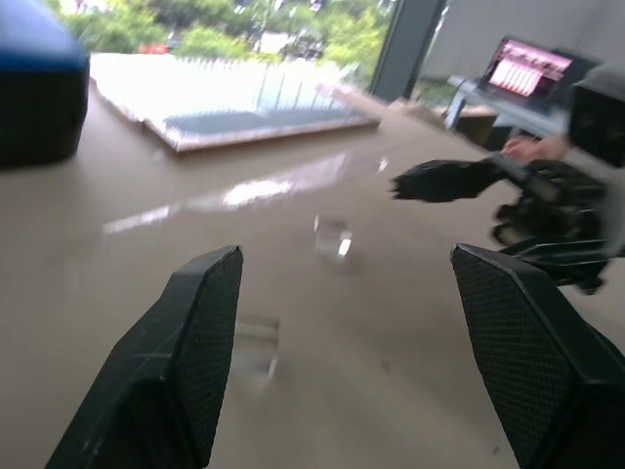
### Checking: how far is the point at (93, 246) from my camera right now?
~0.25 m.

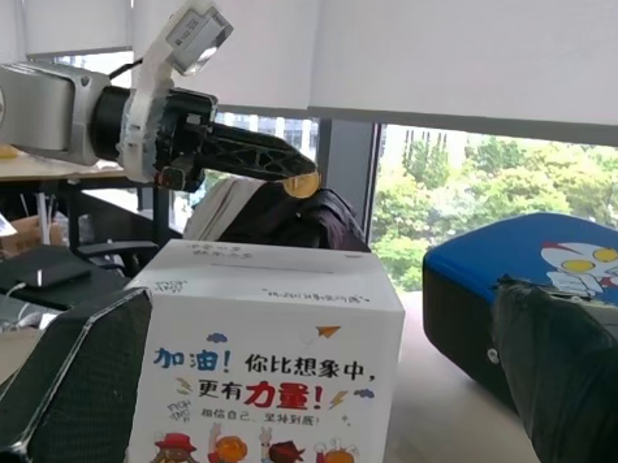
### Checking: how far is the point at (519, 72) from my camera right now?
~0.83 m.

